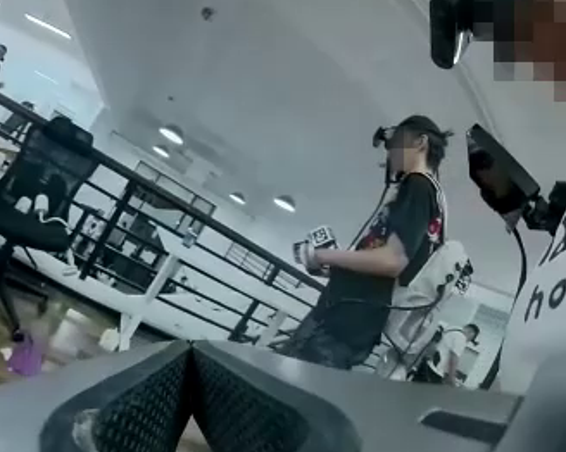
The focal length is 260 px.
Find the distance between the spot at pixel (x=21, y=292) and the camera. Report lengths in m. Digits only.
0.987

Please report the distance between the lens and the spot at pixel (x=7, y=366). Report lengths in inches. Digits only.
23.0

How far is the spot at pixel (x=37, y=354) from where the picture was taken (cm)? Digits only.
75.5

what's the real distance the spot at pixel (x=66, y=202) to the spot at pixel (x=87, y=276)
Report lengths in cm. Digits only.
70.2

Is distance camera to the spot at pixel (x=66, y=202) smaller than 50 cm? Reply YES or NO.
NO.

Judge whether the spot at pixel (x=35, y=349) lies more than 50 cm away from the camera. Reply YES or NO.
YES.

